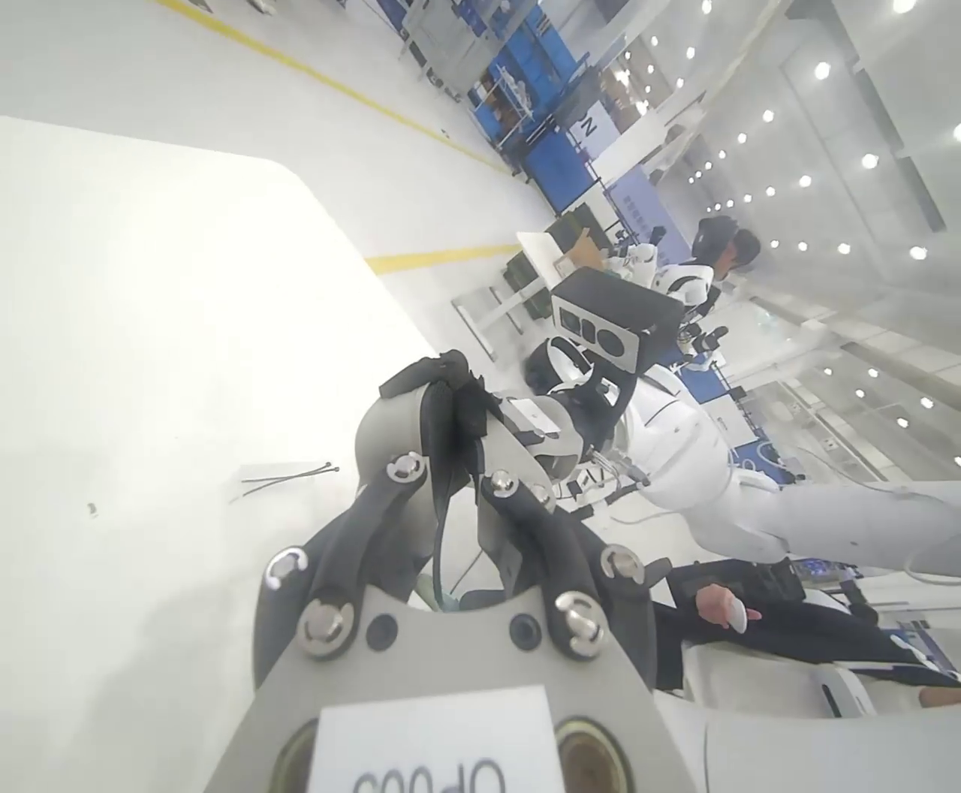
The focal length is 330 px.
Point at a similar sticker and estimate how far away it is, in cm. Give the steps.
Position in the image: (432, 743)
Edge pixels: (314, 739), (555, 739)
Apparent span = 555 − 314 = 241 px
Real span ≈ 3.4 cm
Depth = focal length × real span ÷ apparent span = 330 × 3.4 ÷ 241 = 4.7 cm
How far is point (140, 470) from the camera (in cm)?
29.2
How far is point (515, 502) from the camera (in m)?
0.084
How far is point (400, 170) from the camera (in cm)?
258.0
